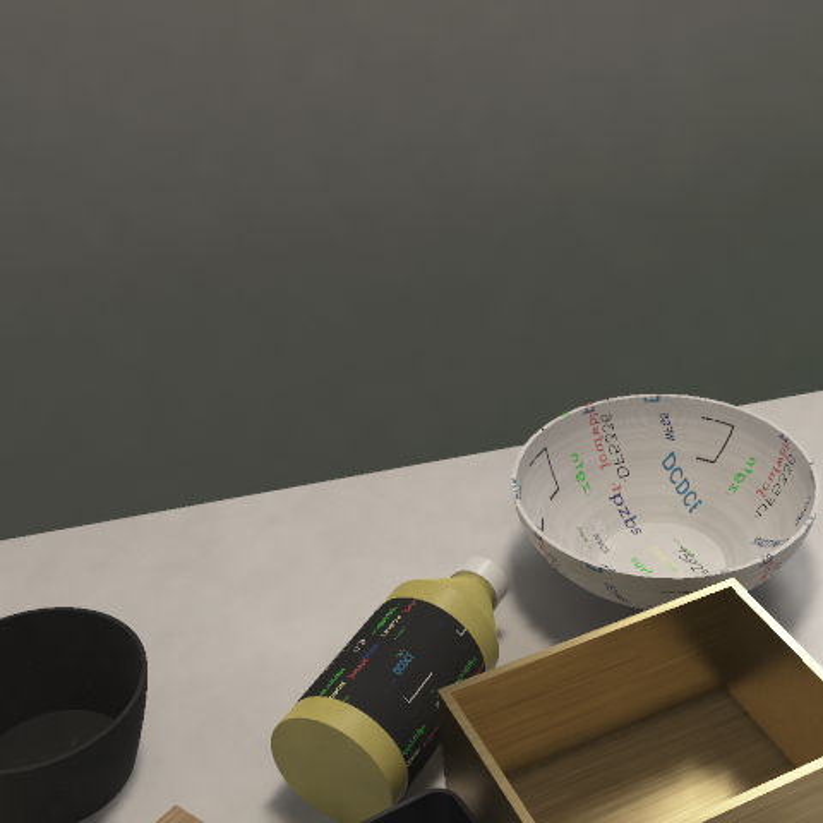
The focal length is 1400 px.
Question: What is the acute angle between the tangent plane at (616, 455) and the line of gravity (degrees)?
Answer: 38 degrees

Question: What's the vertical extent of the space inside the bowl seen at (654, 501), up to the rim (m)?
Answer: 0.062 m

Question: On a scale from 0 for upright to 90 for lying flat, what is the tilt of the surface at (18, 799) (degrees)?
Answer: 14 degrees

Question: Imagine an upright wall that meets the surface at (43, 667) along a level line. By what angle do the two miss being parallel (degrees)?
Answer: 16 degrees

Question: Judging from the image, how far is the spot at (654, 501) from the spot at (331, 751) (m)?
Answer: 0.289 m

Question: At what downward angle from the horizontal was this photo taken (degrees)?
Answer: 34 degrees

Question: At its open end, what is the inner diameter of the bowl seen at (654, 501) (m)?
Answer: 0.169 m

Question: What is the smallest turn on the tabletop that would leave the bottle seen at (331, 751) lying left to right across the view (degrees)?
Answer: 59 degrees

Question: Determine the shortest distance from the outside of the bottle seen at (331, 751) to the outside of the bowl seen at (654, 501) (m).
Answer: 0.023 m

